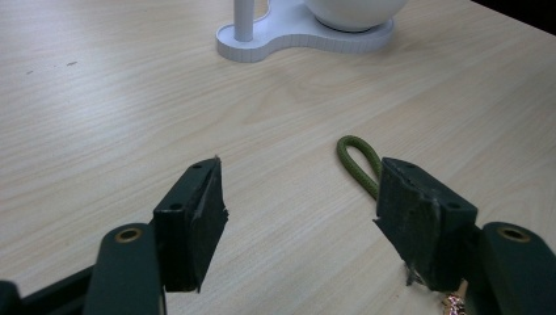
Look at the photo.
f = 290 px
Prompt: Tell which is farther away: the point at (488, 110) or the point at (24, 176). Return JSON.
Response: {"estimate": "point at (488, 110)"}

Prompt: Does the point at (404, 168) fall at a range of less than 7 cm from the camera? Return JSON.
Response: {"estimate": false}

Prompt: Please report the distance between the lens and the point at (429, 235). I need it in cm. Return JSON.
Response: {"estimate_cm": 7.2}

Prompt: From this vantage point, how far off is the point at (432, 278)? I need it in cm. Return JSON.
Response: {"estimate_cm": 7.2}

